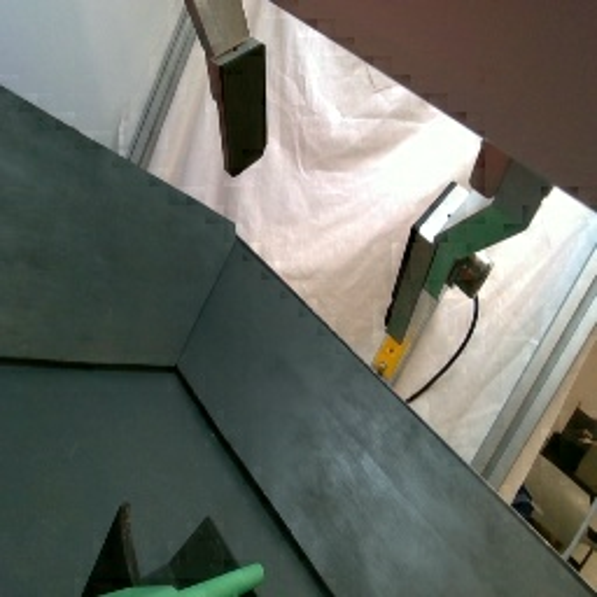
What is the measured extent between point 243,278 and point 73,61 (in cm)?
60.8

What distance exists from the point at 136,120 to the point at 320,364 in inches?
30.29

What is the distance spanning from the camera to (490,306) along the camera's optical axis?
21.06 inches

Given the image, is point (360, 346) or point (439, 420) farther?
point (360, 346)

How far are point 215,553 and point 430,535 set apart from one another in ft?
0.81

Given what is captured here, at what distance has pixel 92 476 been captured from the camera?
0.31 m

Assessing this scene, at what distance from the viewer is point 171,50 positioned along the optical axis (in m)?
0.96

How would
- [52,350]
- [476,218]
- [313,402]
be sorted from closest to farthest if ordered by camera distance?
[476,218] < [52,350] < [313,402]

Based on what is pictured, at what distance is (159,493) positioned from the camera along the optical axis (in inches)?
13.62

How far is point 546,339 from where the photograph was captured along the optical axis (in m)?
0.48

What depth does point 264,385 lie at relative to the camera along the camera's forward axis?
1.638 feet

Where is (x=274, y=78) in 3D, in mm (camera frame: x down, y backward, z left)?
(-365, -793, 38)

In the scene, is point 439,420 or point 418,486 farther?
point 439,420

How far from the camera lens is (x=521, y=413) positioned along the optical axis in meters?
0.47

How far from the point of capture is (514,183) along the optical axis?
9.0 centimetres

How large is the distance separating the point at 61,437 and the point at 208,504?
0.15m

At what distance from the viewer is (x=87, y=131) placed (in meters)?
0.90

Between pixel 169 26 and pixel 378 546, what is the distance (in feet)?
3.44

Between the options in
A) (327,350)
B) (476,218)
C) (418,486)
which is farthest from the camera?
(327,350)

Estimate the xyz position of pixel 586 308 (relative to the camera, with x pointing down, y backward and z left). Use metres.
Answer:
(0.008, -0.460, -0.375)

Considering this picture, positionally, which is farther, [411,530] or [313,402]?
[313,402]

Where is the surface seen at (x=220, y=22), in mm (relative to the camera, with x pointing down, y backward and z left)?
(-71, -124, 24)

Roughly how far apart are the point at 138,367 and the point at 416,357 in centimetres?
41.4
